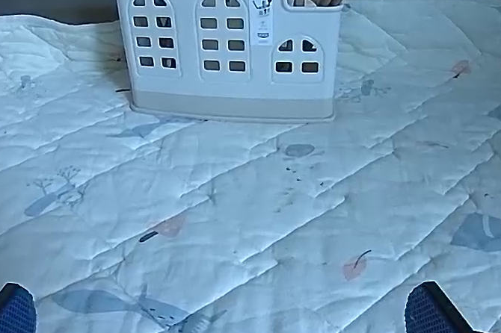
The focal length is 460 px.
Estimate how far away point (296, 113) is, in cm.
40.6
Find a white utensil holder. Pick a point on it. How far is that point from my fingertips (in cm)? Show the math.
Where the fingertips would meet: pixel (220, 285), depth: about 12.9 cm
White utensil holder: pixel (216, 39), depth: about 37.8 cm
Ahead = object depth - fingertip depth = 37.8 - 12.9 = 24.9 cm
Right of the fingertips: about -0.1 cm
Down from the fingertips: about -13.6 cm
Straight-line distance = sqrt(ahead^2 + right^2 + down^2) = sqrt(24.9^2 + (-0.1)^2 + (-13.6)^2) = 28.4 cm
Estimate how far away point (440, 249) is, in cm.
27.0
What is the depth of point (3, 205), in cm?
33.4
